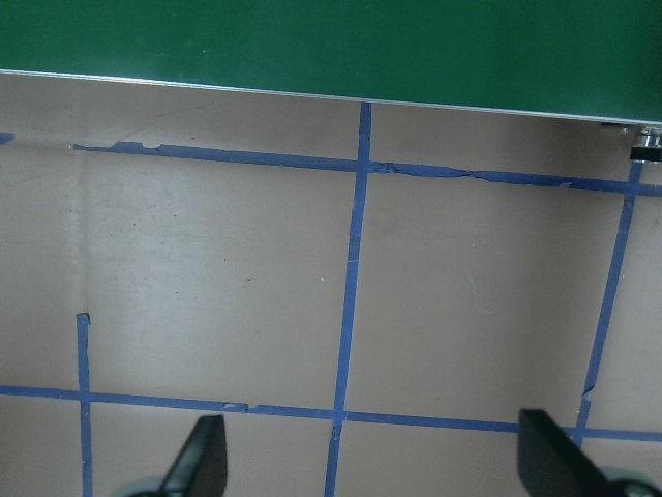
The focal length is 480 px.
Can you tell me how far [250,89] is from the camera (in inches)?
13.17

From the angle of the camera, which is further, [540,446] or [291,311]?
[291,311]

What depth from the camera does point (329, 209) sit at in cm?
42.6

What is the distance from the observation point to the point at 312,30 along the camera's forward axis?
32.8cm

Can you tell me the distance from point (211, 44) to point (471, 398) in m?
0.384

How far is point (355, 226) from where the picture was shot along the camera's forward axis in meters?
0.429

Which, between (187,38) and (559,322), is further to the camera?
(559,322)

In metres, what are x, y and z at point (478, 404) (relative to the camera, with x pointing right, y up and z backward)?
(0.139, -0.152, -0.466)

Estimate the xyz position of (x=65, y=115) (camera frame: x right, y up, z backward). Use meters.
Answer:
(-0.231, 0.113, -0.409)

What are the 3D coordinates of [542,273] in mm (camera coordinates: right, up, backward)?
(190, -24, -438)

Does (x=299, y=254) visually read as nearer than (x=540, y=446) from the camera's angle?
No

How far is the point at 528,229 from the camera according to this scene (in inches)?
16.92

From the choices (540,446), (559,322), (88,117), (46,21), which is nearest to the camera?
(540,446)

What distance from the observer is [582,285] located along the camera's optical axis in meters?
0.441

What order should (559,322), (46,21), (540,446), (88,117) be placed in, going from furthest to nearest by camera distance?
(559,322)
(88,117)
(46,21)
(540,446)

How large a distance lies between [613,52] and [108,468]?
57.5cm

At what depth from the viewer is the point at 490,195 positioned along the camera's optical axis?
42.3 cm

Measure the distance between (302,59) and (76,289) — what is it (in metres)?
0.296

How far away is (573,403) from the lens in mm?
466

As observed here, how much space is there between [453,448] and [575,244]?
0.230m

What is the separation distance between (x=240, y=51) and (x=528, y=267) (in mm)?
306

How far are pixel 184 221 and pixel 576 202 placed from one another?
0.350m

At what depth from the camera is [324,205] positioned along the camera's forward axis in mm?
425
